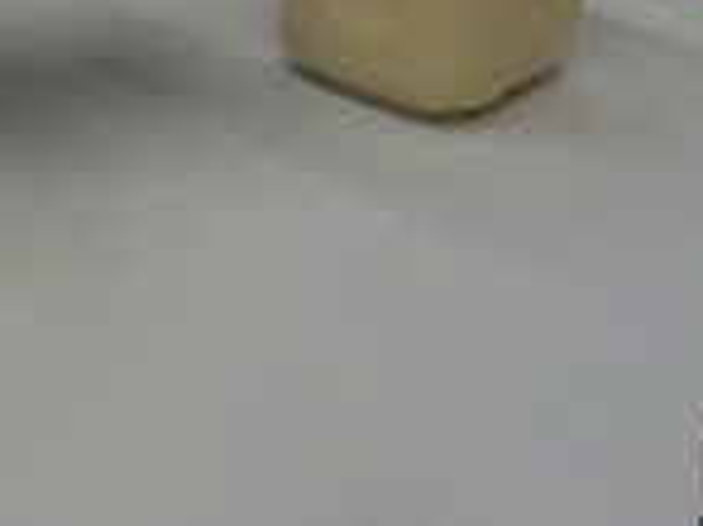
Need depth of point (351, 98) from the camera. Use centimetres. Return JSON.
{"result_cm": 36}
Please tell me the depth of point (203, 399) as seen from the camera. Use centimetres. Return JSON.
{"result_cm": 22}
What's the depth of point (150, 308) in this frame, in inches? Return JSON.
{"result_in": 10}
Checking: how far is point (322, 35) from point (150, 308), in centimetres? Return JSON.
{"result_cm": 13}
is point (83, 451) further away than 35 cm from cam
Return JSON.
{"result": false}
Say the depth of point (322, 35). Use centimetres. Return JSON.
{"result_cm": 34}
